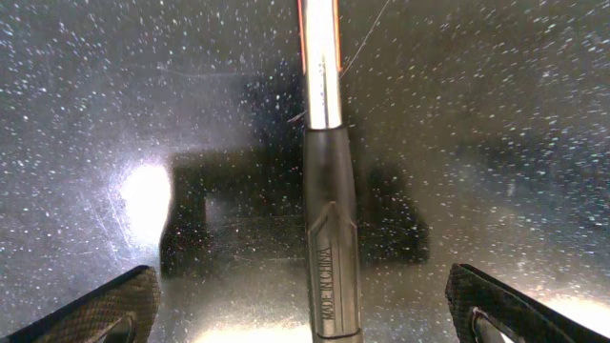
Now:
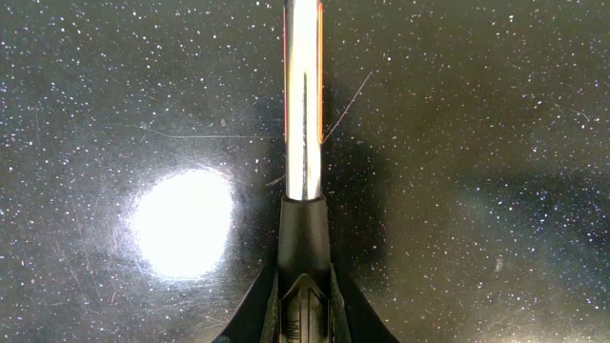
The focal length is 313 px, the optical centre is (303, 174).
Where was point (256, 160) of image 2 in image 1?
[277, 96]
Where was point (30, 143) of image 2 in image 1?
[44, 89]
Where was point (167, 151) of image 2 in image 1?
[186, 91]
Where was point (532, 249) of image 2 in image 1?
[542, 172]
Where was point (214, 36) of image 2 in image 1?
out of view
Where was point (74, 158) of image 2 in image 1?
[91, 103]
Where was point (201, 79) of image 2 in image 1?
[217, 14]
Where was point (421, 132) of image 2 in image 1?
[438, 61]
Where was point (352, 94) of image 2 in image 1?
[369, 24]
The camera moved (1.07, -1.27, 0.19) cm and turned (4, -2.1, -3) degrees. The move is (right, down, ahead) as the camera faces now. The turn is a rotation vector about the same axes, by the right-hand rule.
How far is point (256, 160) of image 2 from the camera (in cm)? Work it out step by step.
Match in image 1: (277, 96)
Lens distortion: small
With the camera's turn undone = (277, 96) rotated by (-4, 2.1, 3) degrees = (292, 118)
Disparity in y = 118 - 160 = -42 px
Pixels from centre = 118 - 174 = -56 px
Depth = (focal length * move down - pixels from centre * move ahead) / disparity = (313 * (-1.27) - (-56) * 0.19) / (-42) = (-397.51 - (-10.64)) / (-42) = -386.87 / (-42) = 9.2 cm
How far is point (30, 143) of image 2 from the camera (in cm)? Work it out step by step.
Match in image 1: (44, 89)
Lens distortion: small
With the camera's turn undone = (44, 89) rotated by (-4, 2.1, 3) degrees = (71, 102)
Disparity in x = 71 - 30 = 41 px
Pixels from centre = 71 - 303 = -232 px
Depth = (focal length * move right - pixels from centre * move ahead) / disparity = (313 * 1.07 - (-232) * 0.19) / 41 = (334.91 - (-44.08)) / 41 = 378.99 / 41 = 9.2 cm
